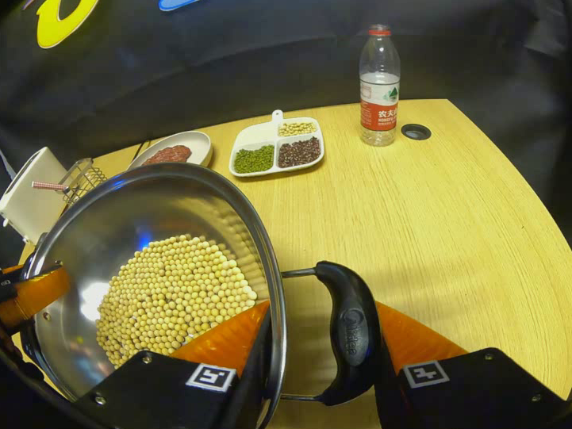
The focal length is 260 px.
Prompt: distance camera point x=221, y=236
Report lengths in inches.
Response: Around 7.9 inches

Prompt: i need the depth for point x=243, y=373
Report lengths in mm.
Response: Around 73 millimetres

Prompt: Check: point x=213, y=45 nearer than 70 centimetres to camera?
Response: Yes

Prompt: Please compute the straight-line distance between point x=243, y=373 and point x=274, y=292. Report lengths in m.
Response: Around 0.047 metres

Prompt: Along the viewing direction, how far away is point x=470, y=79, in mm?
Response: Around 383 millimetres

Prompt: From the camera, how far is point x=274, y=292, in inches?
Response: Around 4.4 inches

